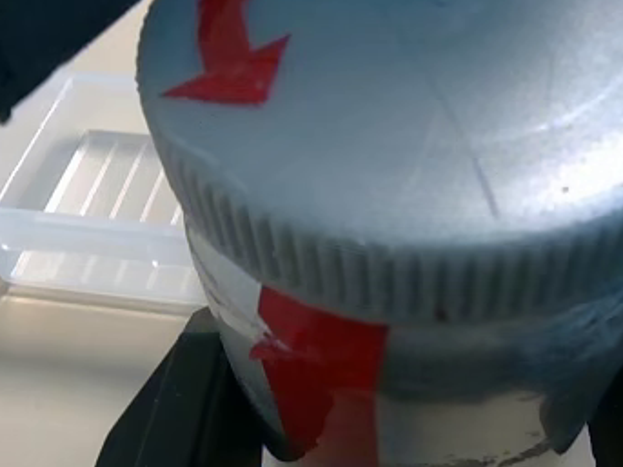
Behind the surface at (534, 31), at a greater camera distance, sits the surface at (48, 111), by 10.4 inches.
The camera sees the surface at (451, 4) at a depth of 2.6 inches.
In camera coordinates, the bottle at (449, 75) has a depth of 2.4 inches.
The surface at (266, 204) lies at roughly 2.2 inches from the camera.
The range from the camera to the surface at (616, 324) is 2.6 inches.
